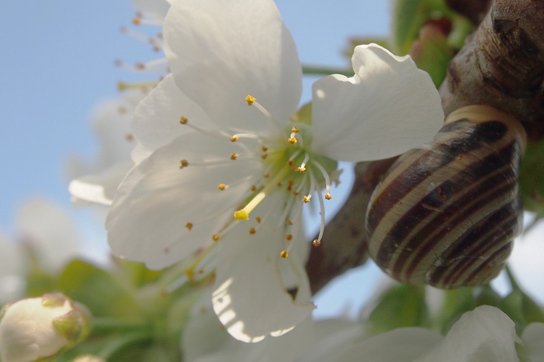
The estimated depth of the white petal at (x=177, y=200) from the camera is 4.0 inches.
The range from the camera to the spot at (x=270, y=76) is 3.8 inches.
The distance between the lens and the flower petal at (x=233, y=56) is 3.8 inches.
